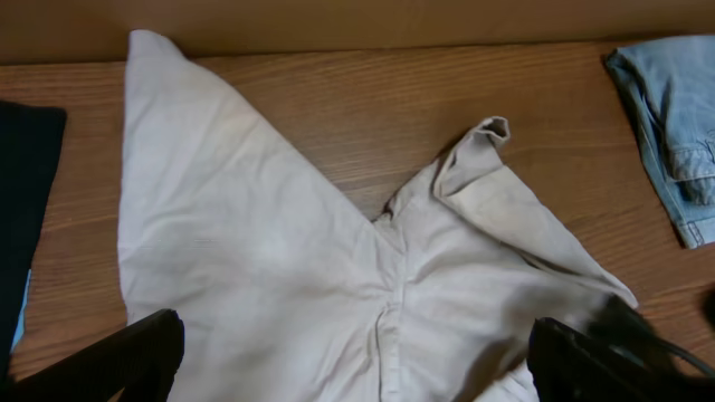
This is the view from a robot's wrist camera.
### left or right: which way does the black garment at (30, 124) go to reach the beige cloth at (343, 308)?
right

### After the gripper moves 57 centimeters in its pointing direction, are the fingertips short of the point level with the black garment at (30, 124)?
nope

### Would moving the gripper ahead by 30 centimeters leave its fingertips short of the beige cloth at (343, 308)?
nope

